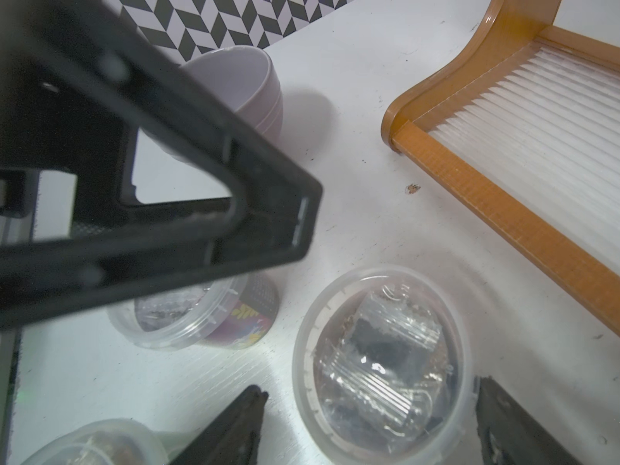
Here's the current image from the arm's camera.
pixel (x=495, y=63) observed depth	22.5 centimetres.
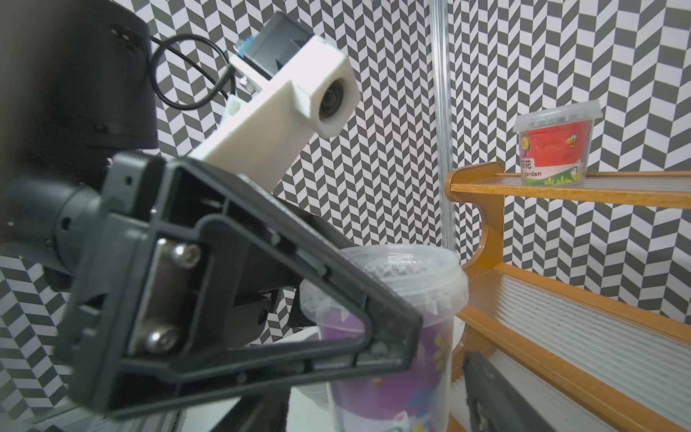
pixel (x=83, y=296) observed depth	6.9 centimetres.
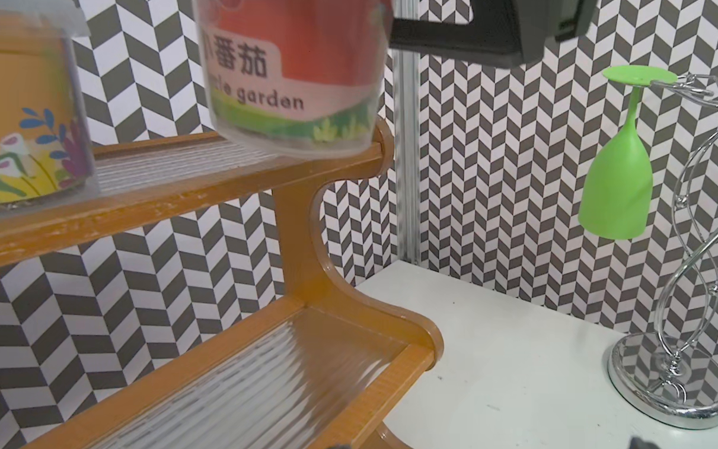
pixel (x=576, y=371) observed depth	45.9 centimetres.
